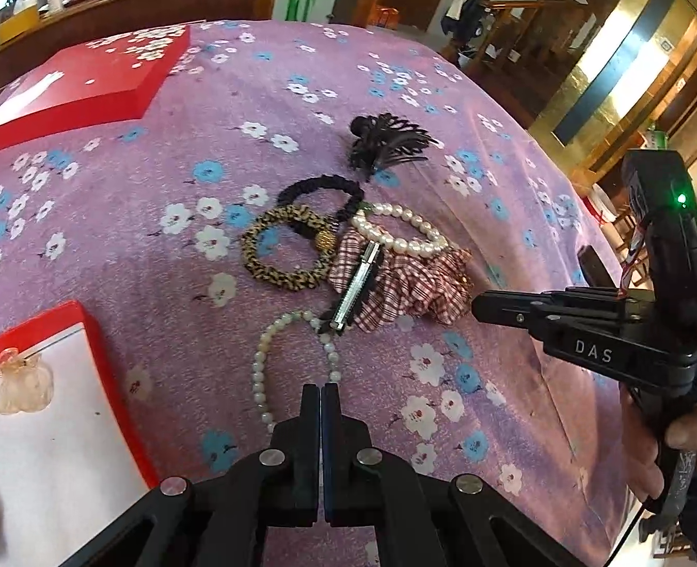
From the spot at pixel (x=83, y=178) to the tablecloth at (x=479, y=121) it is 50.7cm.
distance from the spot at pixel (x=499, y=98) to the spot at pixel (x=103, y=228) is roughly 282.3cm
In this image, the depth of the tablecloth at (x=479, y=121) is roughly 41.8cm.
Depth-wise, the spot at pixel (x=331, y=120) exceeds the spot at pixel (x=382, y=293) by 10.3cm.
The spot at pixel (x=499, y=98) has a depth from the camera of 208.5cm.
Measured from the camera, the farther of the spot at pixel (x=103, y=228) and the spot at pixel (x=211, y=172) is the spot at pixel (x=211, y=172).
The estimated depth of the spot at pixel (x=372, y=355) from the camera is 18.4cm.
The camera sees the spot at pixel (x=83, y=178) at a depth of 18.3cm.
